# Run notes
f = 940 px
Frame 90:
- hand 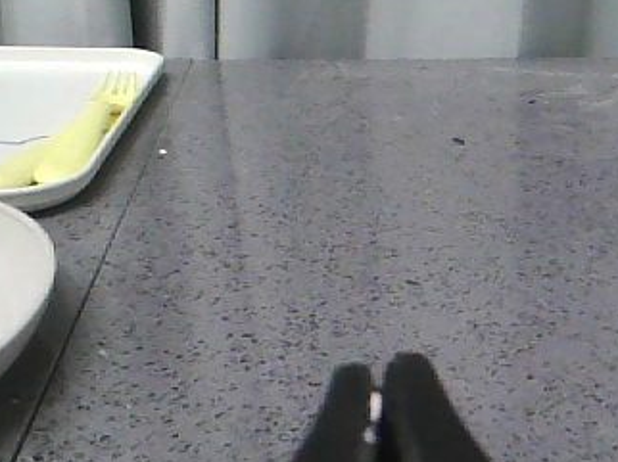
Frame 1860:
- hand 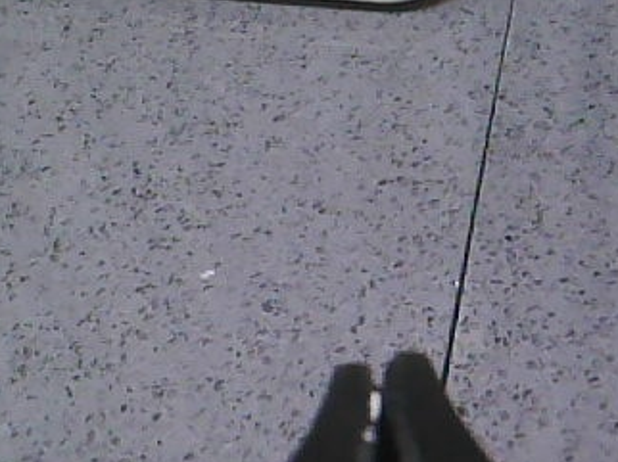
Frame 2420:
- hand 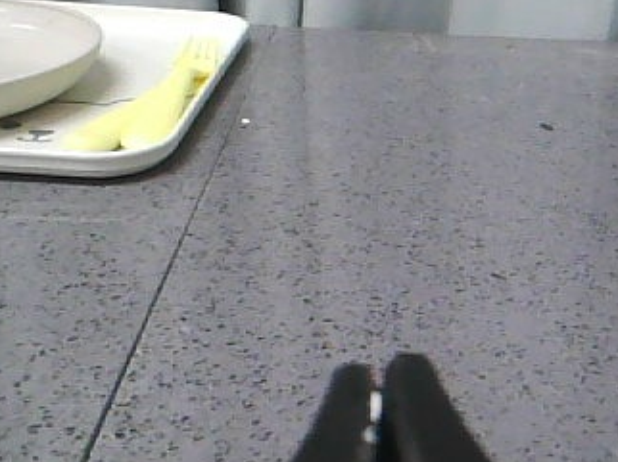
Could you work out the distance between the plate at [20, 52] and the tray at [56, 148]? 14.7cm
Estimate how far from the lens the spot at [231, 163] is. 45.6cm
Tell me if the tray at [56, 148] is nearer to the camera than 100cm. yes
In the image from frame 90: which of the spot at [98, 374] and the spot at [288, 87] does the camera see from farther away the spot at [288, 87]
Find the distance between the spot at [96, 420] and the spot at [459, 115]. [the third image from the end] 34.1cm
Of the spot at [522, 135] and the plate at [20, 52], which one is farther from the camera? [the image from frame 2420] the plate at [20, 52]
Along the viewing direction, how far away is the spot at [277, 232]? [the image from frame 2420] 39.0cm
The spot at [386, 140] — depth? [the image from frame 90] 53.0cm
